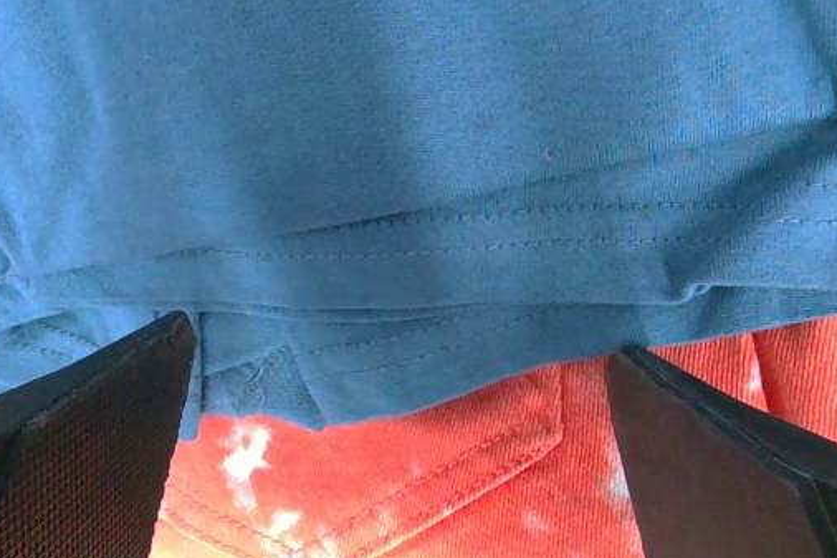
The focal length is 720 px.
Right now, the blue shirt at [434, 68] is 6 cm from the gripper tips.
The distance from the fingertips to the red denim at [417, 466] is 3 cm.
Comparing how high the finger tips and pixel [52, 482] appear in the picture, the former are higher.
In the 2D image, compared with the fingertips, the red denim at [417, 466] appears lower.
